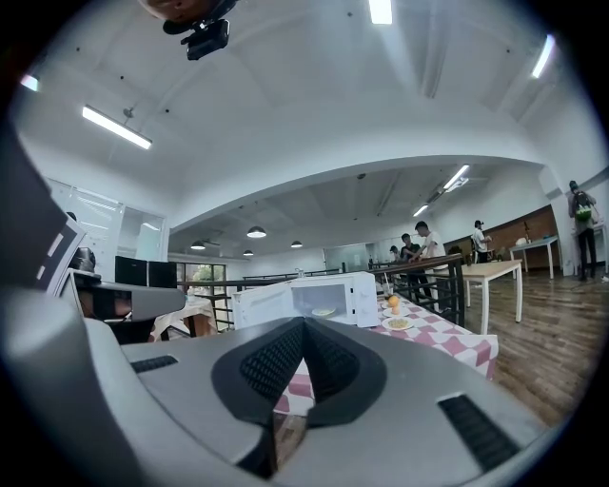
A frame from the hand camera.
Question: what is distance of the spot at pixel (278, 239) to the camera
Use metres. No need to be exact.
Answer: 5.20

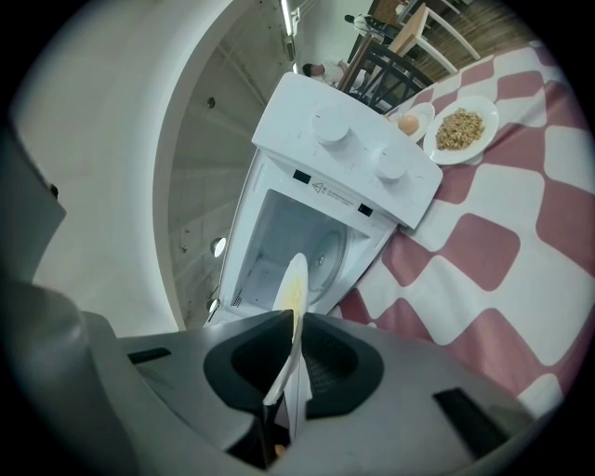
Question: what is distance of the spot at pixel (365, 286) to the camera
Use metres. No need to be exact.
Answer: 0.22

